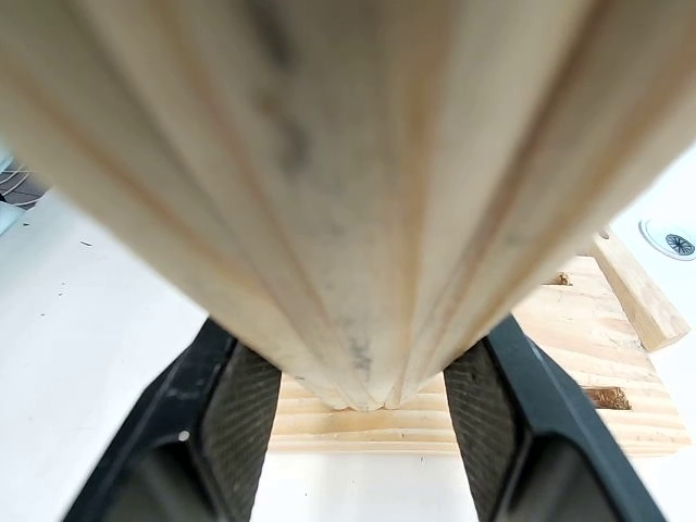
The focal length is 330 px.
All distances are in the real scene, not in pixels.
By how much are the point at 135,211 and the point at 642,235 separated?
0.393 m

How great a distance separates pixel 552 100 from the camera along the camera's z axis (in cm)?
3.8

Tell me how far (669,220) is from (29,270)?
0.544 m

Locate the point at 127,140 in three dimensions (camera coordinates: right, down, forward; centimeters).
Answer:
(-2.7, -1.5, 3.8)

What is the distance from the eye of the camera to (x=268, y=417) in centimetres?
7.8

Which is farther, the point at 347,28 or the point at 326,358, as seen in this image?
the point at 326,358

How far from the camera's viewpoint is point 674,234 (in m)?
0.309

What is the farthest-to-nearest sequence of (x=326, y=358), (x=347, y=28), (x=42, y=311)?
(x=42, y=311), (x=326, y=358), (x=347, y=28)

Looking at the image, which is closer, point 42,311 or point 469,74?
point 469,74

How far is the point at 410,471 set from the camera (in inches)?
6.89

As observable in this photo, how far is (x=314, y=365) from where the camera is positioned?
7.2cm

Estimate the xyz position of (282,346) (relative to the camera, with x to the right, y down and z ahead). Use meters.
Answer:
(-0.015, 0.016, 0.067)

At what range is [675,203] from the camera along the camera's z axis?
1.101 ft

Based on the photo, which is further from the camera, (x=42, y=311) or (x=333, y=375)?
(x=42, y=311)

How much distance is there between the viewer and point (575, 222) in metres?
0.048

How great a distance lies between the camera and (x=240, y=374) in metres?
0.064

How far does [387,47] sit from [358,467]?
0.622 feet

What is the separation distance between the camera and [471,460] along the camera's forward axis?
0.233ft

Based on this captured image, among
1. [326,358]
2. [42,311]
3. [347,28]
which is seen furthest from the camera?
[42,311]

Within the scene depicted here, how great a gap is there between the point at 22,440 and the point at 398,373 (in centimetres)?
22.2

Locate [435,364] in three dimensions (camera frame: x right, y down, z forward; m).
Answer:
(0.017, 0.021, 0.073)

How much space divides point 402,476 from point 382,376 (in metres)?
0.133

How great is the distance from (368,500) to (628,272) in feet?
0.809
